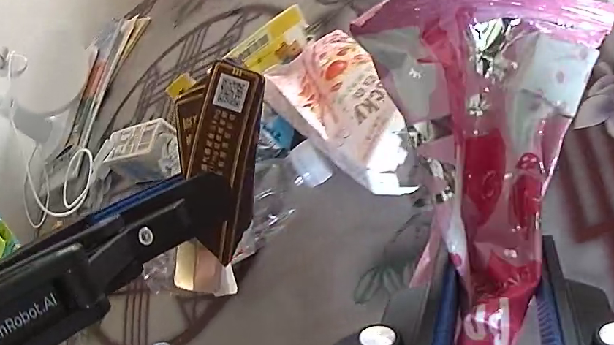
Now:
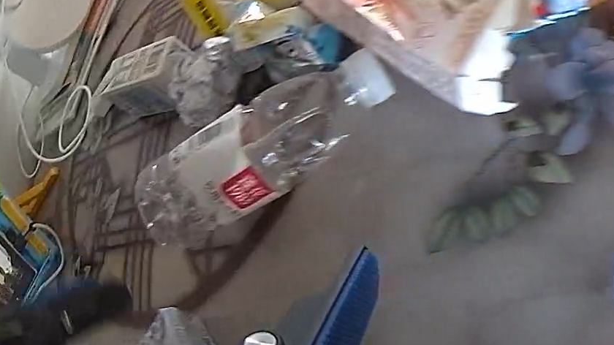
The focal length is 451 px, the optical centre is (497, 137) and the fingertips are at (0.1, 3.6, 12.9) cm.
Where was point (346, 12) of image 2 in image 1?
[291, 110]
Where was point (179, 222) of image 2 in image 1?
[169, 275]
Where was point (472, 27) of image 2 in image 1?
[374, 131]
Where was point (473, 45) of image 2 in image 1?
[374, 146]
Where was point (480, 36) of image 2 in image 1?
[379, 139]
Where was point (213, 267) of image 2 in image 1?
[197, 312]
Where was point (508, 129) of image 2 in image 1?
[415, 206]
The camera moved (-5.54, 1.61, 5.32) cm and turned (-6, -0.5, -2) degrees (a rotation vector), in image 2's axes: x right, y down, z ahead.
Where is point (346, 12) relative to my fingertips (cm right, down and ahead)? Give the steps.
In image 1: (291, 110)
Lens distortion: too large to triangulate
Depth by eye ≈ 23.7 cm
Right of the camera ≈ -8.5 cm
Down from the camera ≈ -7.1 cm
From the fingertips = (right, down, depth) − fingertips = (-8.5, -7.1, 23.7) − (0.1, 3.6, 12.9) = (-8.6, -10.7, 10.8) cm
Is that point where the fingertips would close? no
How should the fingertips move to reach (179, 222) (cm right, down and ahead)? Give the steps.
In image 1: (169, 275)
Lens distortion: too large to triangulate
Depth by eye ≈ 20.4 cm
Right of the camera ≈ -17.9 cm
Down from the camera ≈ 4.8 cm
From the fingertips = (right, down, depth) − fingertips = (-17.9, 4.8, 20.4) − (0.1, 3.6, 12.9) = (-18.0, 1.2, 7.5) cm
Is that point where the fingertips would close? no
